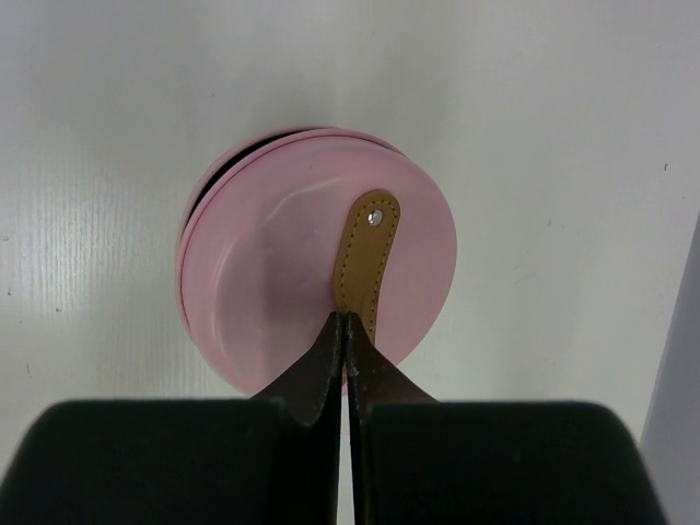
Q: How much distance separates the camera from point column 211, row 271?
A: About 0.144 meters
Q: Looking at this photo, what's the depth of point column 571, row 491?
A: About 0.029 meters
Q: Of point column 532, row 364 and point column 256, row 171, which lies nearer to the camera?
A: Point column 256, row 171
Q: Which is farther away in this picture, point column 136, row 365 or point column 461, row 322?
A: Point column 461, row 322
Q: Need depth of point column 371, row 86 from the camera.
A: About 0.310 meters
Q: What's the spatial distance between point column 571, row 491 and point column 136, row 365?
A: About 0.326 meters
